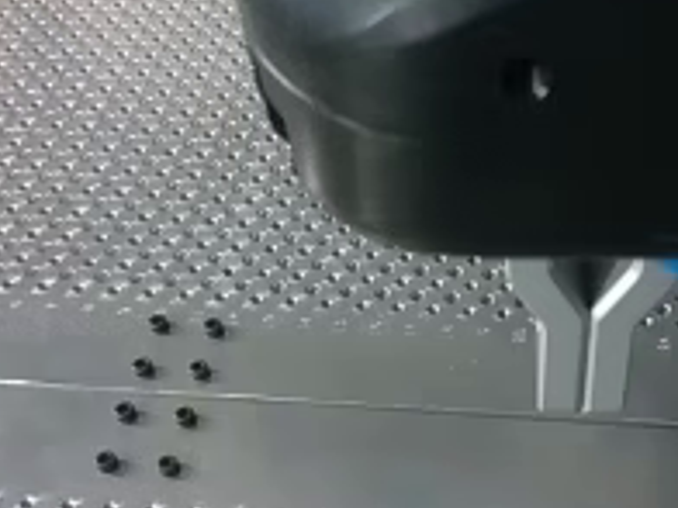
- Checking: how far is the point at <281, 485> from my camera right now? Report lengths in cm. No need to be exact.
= 52
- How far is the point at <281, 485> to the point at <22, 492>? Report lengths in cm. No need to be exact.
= 12
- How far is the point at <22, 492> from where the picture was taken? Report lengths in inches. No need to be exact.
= 21
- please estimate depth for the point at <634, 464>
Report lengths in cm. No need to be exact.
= 50
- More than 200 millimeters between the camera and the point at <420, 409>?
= Yep.
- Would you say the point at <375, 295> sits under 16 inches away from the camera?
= Nope.
